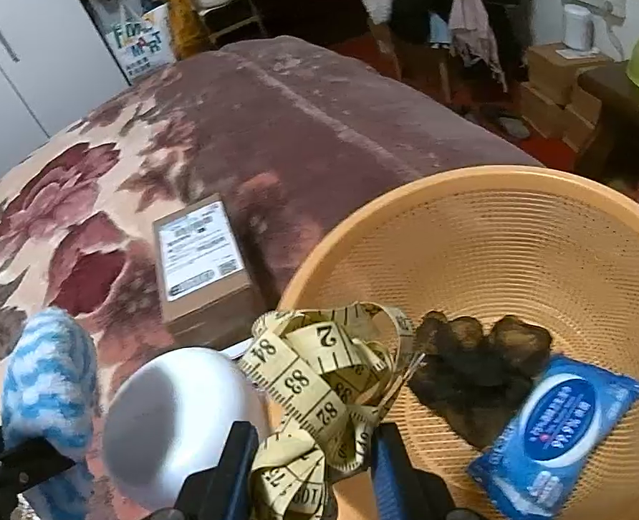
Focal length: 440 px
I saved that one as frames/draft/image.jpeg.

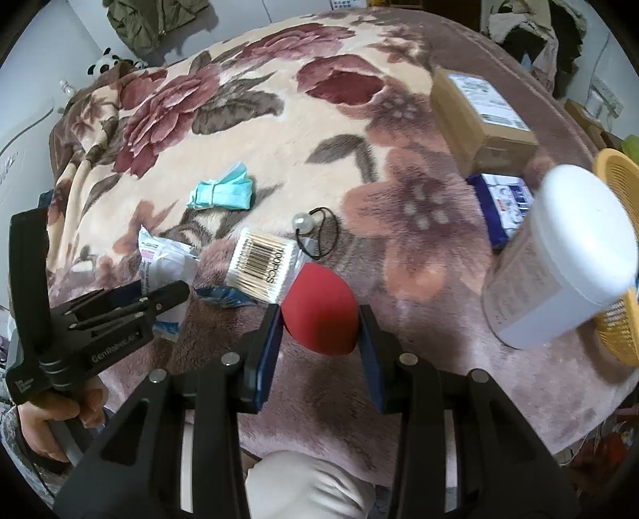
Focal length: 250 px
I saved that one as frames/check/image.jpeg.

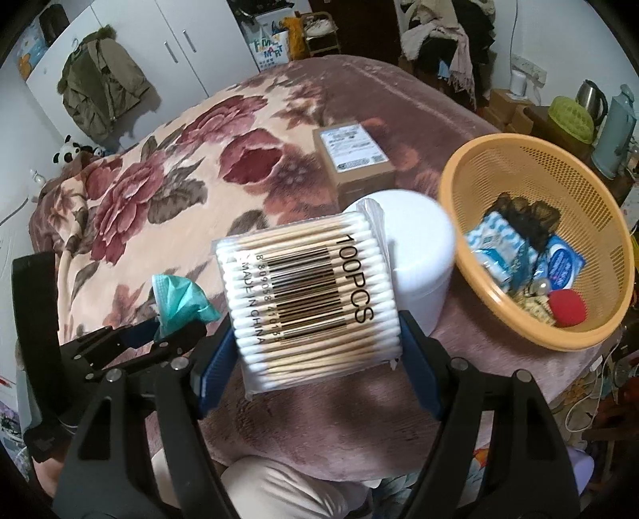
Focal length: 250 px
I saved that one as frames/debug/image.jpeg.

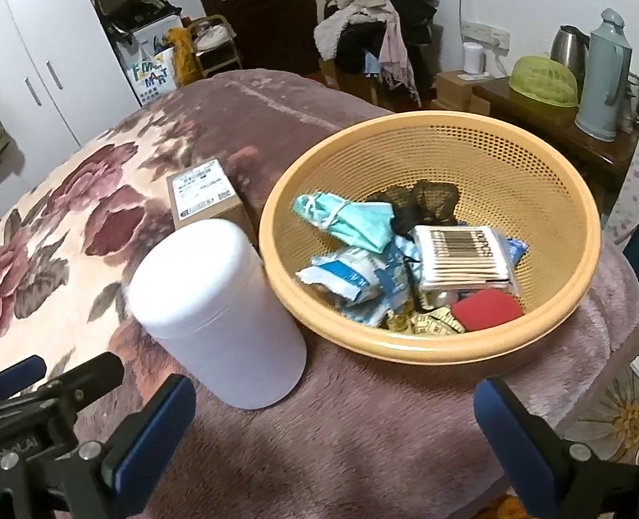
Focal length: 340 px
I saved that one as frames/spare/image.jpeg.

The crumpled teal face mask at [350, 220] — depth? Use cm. About 28.2 cm
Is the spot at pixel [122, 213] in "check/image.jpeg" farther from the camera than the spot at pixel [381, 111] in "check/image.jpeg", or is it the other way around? The spot at pixel [122, 213] in "check/image.jpeg"
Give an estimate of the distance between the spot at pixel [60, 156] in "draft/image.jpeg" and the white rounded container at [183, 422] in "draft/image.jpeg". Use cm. About 105.7 cm
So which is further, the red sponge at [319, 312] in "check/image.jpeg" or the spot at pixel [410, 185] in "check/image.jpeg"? The spot at pixel [410, 185] in "check/image.jpeg"
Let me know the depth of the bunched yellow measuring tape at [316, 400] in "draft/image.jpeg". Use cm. About 10.4 cm
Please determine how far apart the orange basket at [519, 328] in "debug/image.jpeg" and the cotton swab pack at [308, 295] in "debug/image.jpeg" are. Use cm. About 17.0 cm
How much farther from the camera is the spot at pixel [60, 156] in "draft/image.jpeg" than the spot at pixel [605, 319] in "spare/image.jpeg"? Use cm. 74.3 cm
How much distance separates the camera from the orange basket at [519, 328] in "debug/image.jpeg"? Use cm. About 13.5 cm
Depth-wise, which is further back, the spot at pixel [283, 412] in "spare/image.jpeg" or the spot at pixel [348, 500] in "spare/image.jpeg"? The spot at pixel [283, 412] in "spare/image.jpeg"
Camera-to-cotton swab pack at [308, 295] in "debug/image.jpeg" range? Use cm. About 9.9 cm
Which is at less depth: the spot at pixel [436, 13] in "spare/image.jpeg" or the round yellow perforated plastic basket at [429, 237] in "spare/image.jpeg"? The round yellow perforated plastic basket at [429, 237] in "spare/image.jpeg"
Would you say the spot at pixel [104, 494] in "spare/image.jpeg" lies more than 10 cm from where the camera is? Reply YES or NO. NO
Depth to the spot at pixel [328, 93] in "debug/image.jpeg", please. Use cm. About 58.9 cm
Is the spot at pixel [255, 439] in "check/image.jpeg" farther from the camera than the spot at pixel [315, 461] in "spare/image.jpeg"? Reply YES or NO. NO
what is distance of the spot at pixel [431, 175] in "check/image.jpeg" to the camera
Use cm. About 25.5 cm
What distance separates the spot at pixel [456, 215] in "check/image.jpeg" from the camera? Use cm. About 23.0 cm
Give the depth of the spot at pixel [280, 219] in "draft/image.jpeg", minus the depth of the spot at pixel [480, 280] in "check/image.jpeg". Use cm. 32.0 cm
